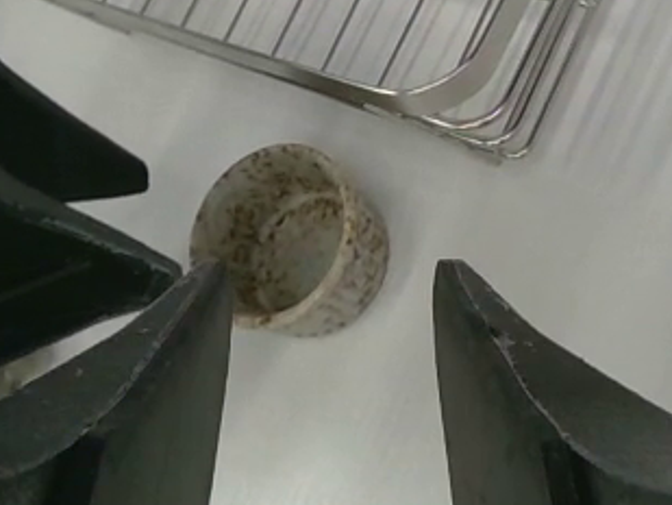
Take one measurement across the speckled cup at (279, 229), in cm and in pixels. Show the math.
Actual span ~ 7.7 cm
Edges: (235, 164), (344, 323)
Span in the image = sqrt((344 - 235)**2 + (323 - 164)**2) = 193 px
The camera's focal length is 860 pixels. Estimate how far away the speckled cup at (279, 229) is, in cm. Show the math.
Depth = focal length * actual span / span in the image = 860 * 7.7 / 193 = 34.3 cm
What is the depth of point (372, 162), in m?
0.357
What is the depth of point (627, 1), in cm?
33.1
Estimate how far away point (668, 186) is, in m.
0.297
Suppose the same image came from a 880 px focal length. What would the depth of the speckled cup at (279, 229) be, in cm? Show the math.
Depth = focal length * actual span / span in the image = 880 * 7.7 / 193 = 35.1 cm
